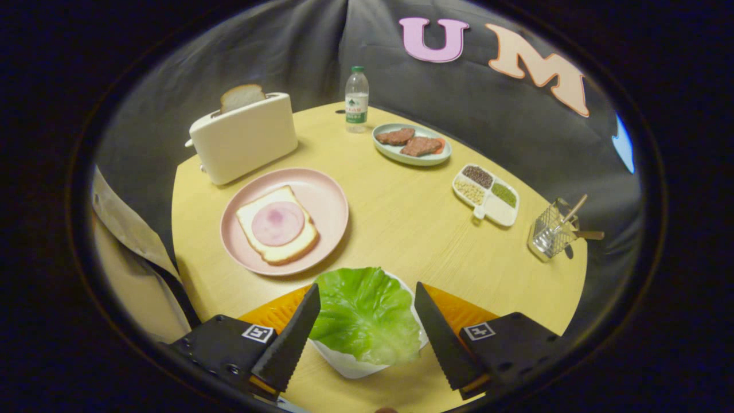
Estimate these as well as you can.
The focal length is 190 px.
Prompt: From the camera's point of view, is the point at (289, 273) more than 30 cm away? Answer yes or no.
Response: no

Prompt: Looking at this photo, what's the depth of the point at (491, 277)? In centimetres, please.
Response: 23.0 cm

Prompt: depth of the point at (319, 212)
In centimetres, please.
Response: 27.4 cm

Prompt: Say the depth of the point at (420, 236). In centimetres, please.
Response: 27.5 cm

Prompt: How far back from the lens is the point at (263, 178)? In centimetres, please.
Response: 28.8 cm

Prompt: Which is farther out, the point at (464, 93) or the point at (408, 221)?
Response: the point at (464, 93)

